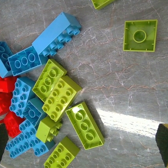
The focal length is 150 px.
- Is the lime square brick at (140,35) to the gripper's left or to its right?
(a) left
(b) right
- b
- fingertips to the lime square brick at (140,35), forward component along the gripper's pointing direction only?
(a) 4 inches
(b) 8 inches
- a
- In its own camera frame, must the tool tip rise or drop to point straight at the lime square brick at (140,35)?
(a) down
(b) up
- b
